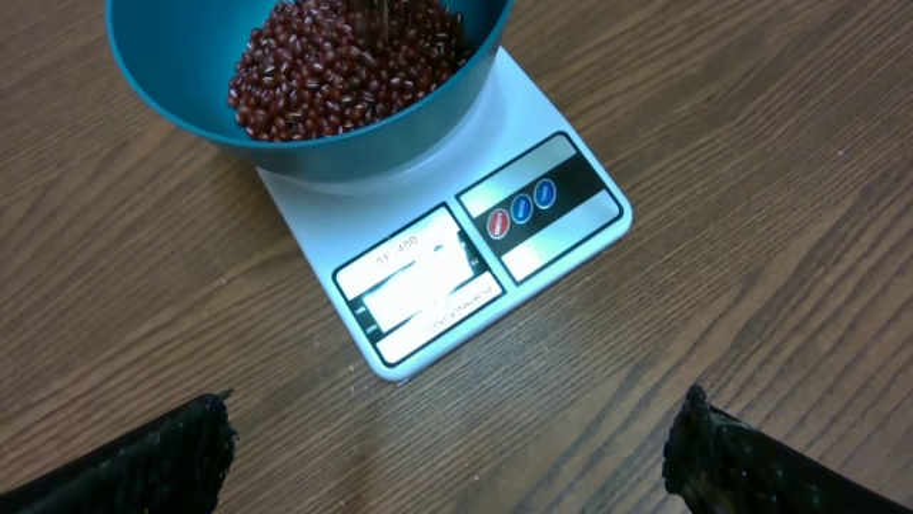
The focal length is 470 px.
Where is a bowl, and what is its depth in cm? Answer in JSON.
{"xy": [176, 37], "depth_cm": 21.1}
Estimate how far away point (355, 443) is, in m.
0.222
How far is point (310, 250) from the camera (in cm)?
23.3
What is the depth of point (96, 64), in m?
0.308
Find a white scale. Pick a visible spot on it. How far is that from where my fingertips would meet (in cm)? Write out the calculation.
Where the fingertips would meet: at (454, 423), depth ~ 9.5 cm
White scale: at (438, 240), depth ~ 23.2 cm
Forward = object depth - fingertip depth = 23.2 - 9.5 = 13.7 cm
Right of the fingertips ~ -0.9 cm
Down from the fingertips ~ -4.3 cm
Distance = sqrt(forward**2 + right**2 + down**2) = sqrt(13.7**2 + (-0.9)**2 + (-4.3)**2) = 14.4 cm
